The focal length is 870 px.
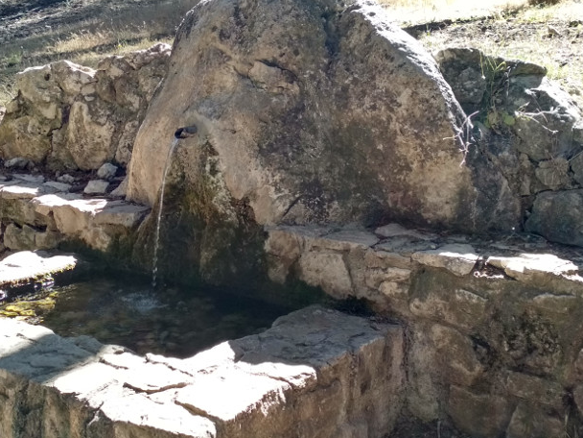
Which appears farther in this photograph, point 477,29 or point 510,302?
point 477,29

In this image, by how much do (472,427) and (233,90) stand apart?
6.50 ft

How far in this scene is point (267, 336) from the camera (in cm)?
348

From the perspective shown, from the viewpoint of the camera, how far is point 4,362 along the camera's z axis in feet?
10.9

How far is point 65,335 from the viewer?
3960mm

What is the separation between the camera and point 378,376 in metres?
3.56

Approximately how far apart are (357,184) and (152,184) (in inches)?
46.4

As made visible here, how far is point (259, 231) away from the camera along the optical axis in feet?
13.6

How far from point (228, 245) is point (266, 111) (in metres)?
0.68

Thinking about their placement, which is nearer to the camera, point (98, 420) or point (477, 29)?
point (98, 420)

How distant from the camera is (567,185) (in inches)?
156

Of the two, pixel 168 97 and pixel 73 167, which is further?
pixel 73 167

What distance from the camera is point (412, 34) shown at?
726 centimetres

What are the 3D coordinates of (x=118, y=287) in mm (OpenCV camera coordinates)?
(-903, 358, 4494)

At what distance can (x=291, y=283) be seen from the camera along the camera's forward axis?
4.04 m

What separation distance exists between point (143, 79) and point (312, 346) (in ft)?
9.06

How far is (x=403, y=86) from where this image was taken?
4033mm

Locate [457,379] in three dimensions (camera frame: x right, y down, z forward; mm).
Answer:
(689, 667, 3633)

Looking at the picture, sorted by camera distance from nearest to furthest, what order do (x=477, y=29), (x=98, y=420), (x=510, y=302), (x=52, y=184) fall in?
(x=98, y=420)
(x=510, y=302)
(x=52, y=184)
(x=477, y=29)

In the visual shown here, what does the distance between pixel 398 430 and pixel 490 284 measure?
0.76m

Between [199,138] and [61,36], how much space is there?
25.3 ft

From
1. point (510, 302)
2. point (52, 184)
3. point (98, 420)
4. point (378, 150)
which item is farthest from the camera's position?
point (52, 184)

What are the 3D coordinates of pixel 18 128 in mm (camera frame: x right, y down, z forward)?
(-1885, -627, 5937)
